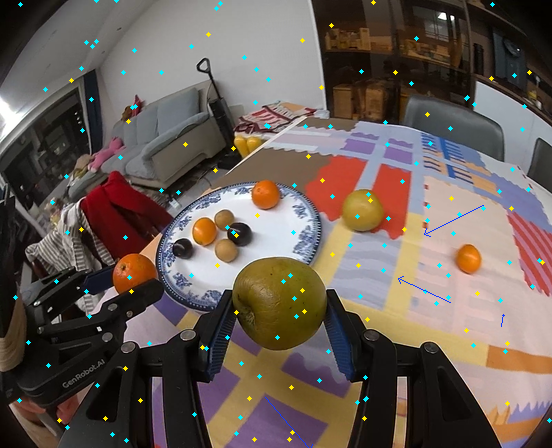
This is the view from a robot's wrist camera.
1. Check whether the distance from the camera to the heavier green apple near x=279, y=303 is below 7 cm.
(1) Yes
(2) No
(2) No
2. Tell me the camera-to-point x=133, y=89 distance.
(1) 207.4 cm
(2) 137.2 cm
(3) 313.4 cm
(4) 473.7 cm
(1) 207.4 cm
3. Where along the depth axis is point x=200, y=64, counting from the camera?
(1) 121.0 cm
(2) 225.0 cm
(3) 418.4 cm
(1) 121.0 cm
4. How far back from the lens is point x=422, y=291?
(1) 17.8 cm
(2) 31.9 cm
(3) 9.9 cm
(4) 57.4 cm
(1) 17.8 cm
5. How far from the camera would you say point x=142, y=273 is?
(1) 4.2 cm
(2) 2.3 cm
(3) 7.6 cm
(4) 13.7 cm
(4) 13.7 cm
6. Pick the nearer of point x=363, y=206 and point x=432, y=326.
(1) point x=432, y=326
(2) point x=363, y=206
(1) point x=432, y=326
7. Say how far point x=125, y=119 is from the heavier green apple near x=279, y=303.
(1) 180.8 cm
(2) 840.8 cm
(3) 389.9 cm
(3) 389.9 cm
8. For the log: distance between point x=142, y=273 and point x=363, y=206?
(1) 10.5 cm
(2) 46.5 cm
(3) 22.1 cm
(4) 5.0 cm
(3) 22.1 cm
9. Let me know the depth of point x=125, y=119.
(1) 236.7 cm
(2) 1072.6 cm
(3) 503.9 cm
(1) 236.7 cm
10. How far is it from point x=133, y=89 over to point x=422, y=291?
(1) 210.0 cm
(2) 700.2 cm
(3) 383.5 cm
(3) 383.5 cm
